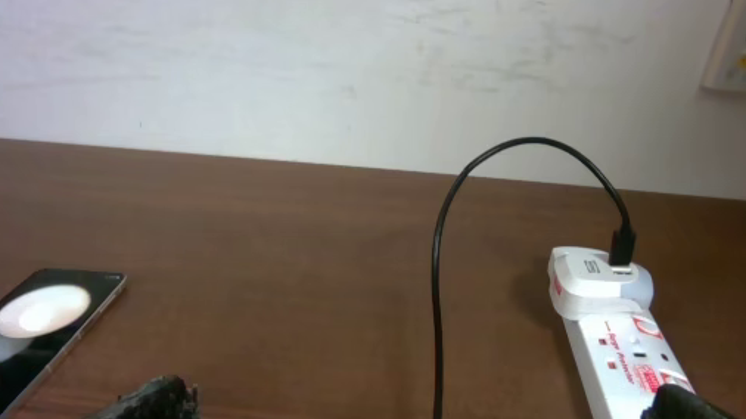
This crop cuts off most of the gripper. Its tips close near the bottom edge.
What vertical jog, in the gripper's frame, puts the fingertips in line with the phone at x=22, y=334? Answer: 12.6 centimeters down
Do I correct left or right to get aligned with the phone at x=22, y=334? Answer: left
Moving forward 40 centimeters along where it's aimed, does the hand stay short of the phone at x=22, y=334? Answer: no
